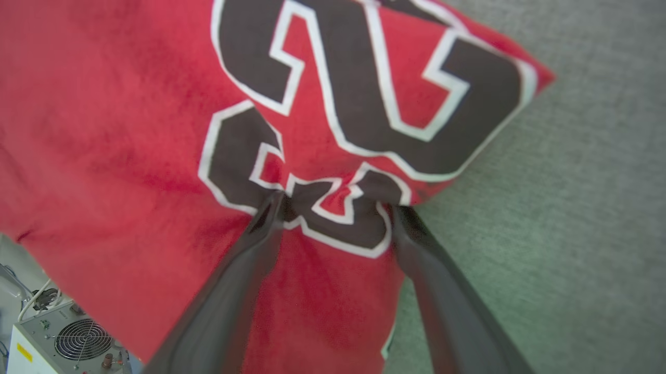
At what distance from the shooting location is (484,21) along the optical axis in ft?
0.225

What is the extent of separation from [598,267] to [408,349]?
6.7cm

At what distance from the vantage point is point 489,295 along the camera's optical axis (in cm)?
8.2

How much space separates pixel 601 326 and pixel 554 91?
7.4 cm

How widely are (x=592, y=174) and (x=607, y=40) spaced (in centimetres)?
3.5

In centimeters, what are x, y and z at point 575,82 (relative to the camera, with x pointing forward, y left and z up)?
(6.5, -6.5, 2.7)

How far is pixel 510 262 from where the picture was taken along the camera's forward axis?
0.257 feet

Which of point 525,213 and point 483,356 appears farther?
point 525,213

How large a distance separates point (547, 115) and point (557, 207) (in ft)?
0.087

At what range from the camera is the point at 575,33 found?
0.208 ft

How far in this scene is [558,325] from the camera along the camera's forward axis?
0.254 ft

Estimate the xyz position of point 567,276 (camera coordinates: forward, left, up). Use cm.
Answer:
(7.4, -7.1, -2.8)

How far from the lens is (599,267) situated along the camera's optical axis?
71 mm

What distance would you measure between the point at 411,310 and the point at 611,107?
86 millimetres

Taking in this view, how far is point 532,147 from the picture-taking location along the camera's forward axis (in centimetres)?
7.0

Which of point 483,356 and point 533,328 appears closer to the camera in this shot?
point 483,356

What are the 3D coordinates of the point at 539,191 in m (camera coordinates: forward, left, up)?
(0.072, -0.060, -0.003)

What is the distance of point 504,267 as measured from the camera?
79 millimetres

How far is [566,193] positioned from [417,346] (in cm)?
7.3

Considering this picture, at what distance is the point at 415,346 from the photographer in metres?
0.095

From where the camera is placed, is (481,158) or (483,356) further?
(481,158)
